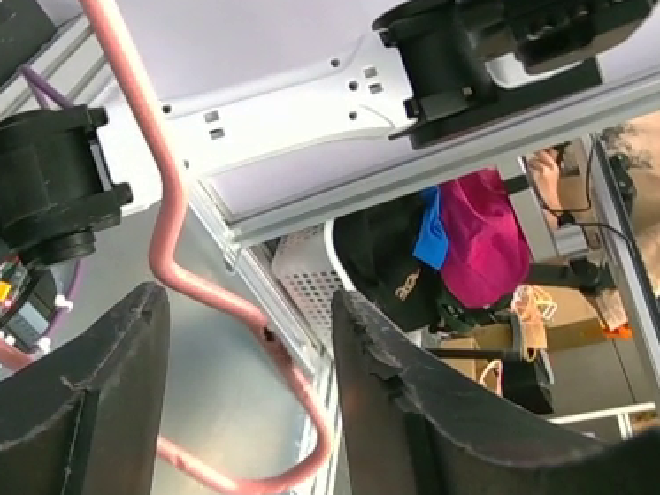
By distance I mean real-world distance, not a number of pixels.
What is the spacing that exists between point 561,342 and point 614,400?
0.484 m

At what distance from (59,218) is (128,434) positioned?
297 mm

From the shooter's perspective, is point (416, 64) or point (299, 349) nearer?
point (416, 64)

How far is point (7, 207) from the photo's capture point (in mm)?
371

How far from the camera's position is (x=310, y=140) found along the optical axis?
0.422 meters

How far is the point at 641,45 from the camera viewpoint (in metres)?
0.652

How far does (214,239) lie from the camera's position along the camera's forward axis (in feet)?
2.523

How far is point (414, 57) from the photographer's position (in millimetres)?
439

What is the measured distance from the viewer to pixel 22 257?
0.393m

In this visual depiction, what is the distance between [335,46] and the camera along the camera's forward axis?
2.209ft

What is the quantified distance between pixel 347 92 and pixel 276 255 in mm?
463

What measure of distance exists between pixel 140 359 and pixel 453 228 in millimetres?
760

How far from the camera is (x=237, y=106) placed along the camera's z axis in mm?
406

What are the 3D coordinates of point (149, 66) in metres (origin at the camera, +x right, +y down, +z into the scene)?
(-0.189, -0.190, 0.701)

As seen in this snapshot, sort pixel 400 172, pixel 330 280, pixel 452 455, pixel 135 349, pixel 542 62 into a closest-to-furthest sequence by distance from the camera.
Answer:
1. pixel 452 455
2. pixel 135 349
3. pixel 542 62
4. pixel 400 172
5. pixel 330 280

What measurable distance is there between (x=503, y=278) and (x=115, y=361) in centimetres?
82.4

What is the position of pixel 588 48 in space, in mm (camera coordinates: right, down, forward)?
(73, -57, 201)

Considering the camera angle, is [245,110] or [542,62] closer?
[542,62]

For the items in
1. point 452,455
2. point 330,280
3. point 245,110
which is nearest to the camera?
point 452,455

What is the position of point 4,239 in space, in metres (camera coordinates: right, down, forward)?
(-0.186, -0.004, 0.378)

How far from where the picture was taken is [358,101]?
42.7 centimetres

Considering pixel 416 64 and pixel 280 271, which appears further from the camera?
pixel 280 271

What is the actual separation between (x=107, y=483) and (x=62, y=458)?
0.049 feet
